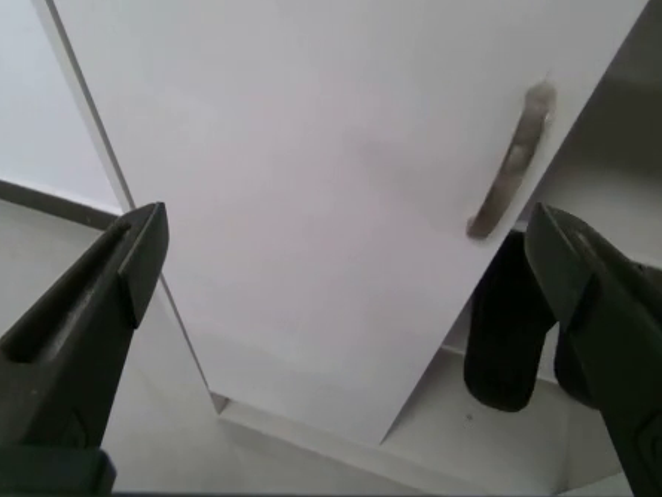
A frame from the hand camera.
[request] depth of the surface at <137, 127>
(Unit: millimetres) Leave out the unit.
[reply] 324
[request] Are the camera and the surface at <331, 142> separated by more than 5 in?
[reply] Yes
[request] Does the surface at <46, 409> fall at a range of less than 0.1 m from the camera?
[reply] Yes
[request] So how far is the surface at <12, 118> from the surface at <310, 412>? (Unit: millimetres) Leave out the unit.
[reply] 777
